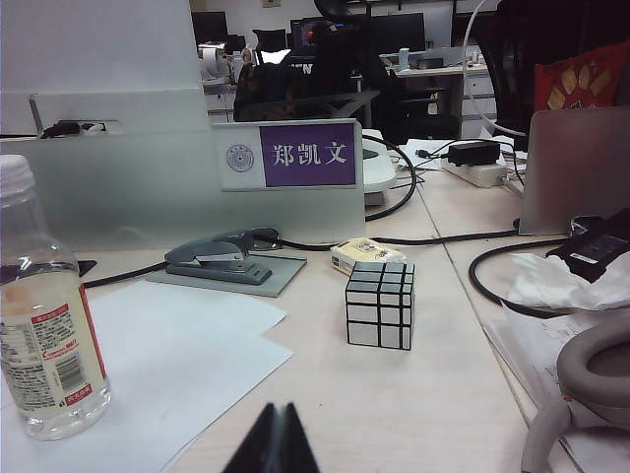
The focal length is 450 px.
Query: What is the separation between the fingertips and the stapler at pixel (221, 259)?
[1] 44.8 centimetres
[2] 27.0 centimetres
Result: [1]
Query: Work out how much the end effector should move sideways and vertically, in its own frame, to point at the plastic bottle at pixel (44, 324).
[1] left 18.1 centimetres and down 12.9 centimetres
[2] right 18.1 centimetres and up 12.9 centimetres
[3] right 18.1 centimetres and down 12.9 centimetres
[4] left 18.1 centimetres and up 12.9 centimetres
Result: [1]
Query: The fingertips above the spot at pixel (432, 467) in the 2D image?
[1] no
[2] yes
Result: [2]
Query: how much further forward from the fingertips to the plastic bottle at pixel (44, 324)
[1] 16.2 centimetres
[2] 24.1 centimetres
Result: [1]
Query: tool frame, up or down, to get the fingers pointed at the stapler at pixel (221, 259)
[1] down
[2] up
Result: [1]
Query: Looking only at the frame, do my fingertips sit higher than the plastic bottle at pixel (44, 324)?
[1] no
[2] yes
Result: [1]
